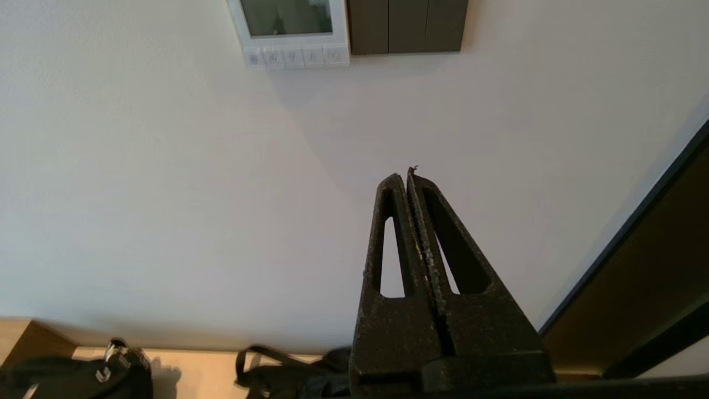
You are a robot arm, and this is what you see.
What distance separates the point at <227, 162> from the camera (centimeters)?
45.3cm
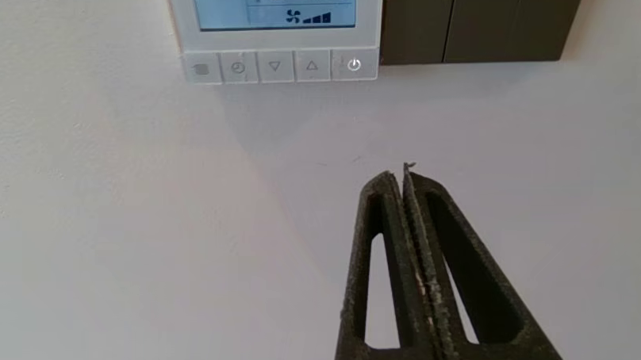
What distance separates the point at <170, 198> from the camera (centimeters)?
29.8cm
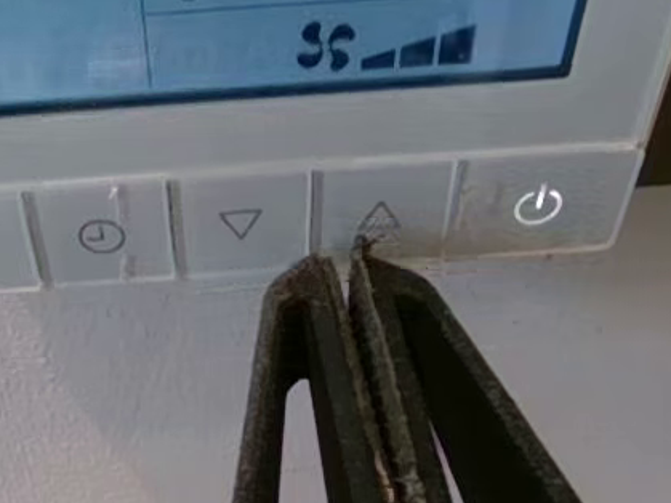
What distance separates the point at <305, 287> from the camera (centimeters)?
11.5cm
